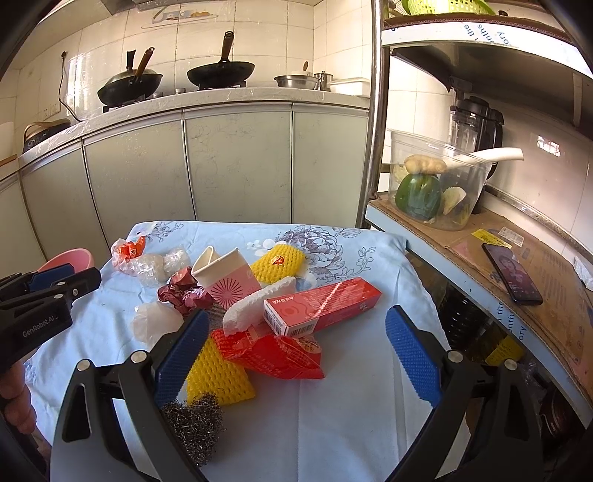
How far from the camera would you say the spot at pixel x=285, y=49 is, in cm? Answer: 102.5 cm.
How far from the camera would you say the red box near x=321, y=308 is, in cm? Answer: 21.3 cm.
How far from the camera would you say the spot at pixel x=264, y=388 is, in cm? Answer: 17.8 cm.
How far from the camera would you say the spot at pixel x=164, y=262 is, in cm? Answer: 27.5 cm.
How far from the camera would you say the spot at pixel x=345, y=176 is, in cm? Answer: 100.3 cm.
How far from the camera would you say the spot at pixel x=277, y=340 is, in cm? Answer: 14.9 cm.
